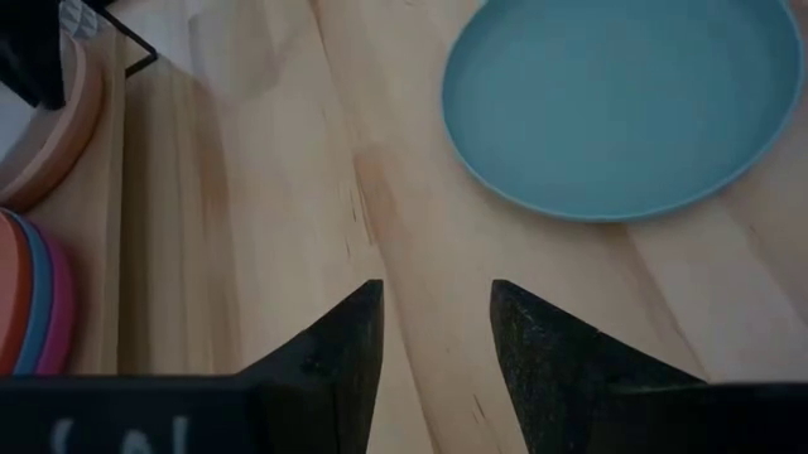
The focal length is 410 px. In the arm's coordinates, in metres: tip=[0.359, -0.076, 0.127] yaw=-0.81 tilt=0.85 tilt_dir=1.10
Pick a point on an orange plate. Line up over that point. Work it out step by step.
Orange plate: at (15, 254)
Going straight down, the gripper lands at: (512, 361)
Gap right in the image ≈ -0.281 m
Gap up in the image ≈ 0.063 m
Image right, in the arm's axes = (cos(yaw), sin(yaw)) = (cos(-0.81), sin(-0.81)) = (0.689, -0.724)
Image up, in the arm's axes = (-sin(yaw), cos(yaw)) = (0.724, 0.689)
Move = gap right · image right + gap up · image up = -0.281 · (0.689, -0.724) + 0.063 · (0.724, 0.689) = (-0.148, 0.247) m
New position = tip + move = (0.359, -0.076) + (-0.148, 0.247) = (0.211, 0.171) m
Length of the move = √((-0.148)² + 0.247²) = 0.288 m
Lined up before moving (within 0.02 m)? 0.288 ≥ 0.02, so no
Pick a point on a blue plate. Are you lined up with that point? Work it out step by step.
Blue plate: at (621, 98)
Going straight down, the gripper lands at: (512, 361)
Gap right in the image ≈ 0.083 m
Gap up in the image ≈ 0.148 m
Image right, in the arm's axes = (cos(yaw), sin(yaw)) = (cos(-0.81), sin(-0.81)) = (0.689, -0.724)
Image up, in the arm's axes = (-sin(yaw), cos(yaw)) = (0.724, 0.689)
Move = gap right · image right + gap up · image up = 0.083 · (0.689, -0.724) + 0.148 · (0.724, 0.689) = (0.164, 0.042) m
New position = tip + move = (0.359, -0.076) + (0.164, 0.042) = (0.523, -0.034) m
Length of the move = √(0.164² + 0.042²) = 0.169 m
Lined up (within 0.02 m)? 0.169 ≥ 0.02, so no
